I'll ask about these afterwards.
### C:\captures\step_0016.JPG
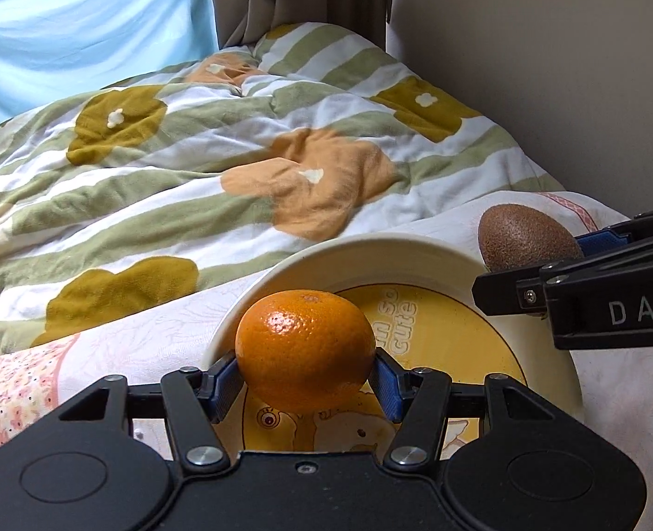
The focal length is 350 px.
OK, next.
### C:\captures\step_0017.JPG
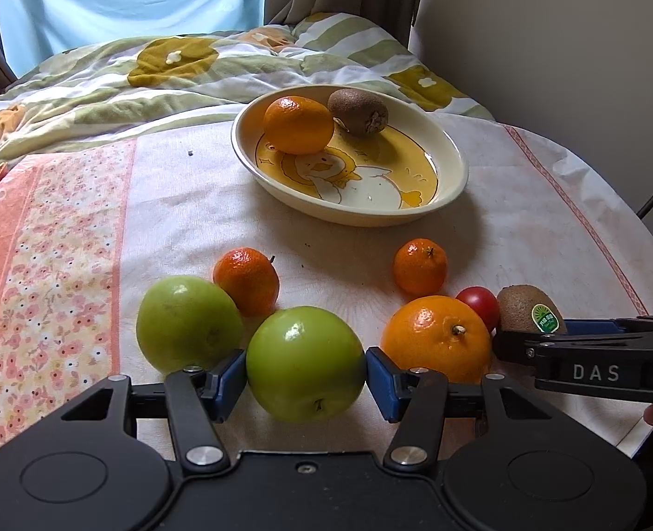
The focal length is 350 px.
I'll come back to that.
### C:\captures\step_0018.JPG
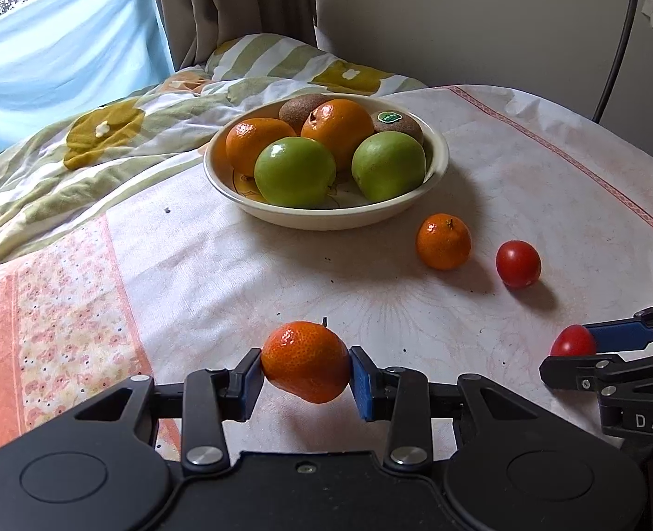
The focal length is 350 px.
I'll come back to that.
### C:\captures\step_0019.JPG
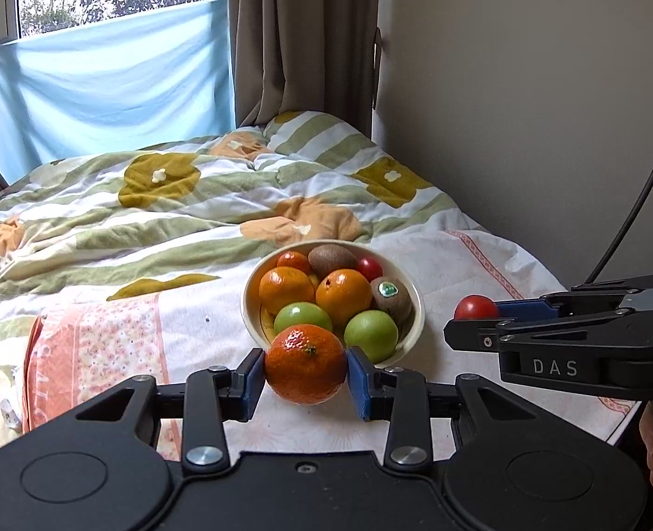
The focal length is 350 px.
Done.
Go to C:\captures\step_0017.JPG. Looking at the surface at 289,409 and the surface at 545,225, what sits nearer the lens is the surface at 289,409.
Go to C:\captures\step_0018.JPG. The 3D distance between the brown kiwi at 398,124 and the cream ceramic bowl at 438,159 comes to 4.7 cm.
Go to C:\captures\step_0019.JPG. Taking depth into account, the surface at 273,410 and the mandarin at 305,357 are 20.0 cm apart.
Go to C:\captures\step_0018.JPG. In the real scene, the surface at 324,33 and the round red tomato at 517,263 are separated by 143.5 cm, point to point.
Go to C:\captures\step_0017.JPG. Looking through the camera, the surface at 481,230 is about 27.6 cm away.
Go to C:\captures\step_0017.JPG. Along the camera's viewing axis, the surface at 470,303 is 20.0 cm out.
